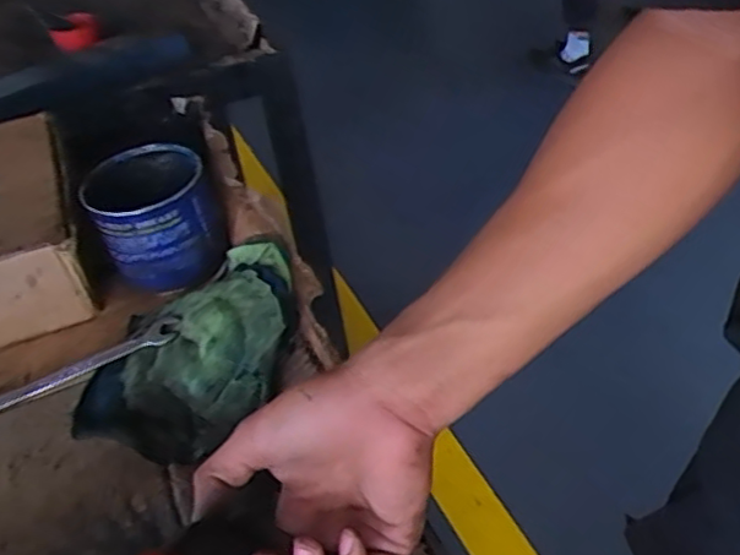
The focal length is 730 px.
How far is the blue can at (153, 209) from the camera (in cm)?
64.7
